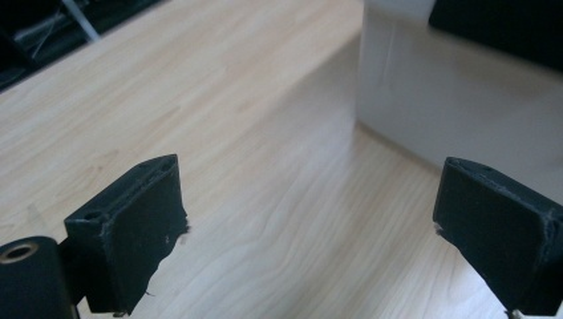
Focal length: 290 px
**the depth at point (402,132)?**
Point (402,132) sits about 21.3 cm away.

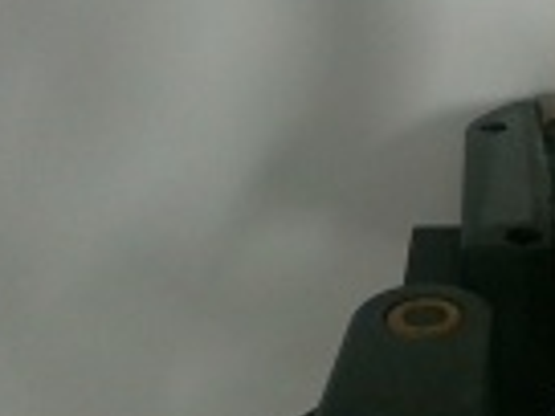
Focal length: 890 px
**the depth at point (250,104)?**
Point (250,104) sits about 16.9 cm away.

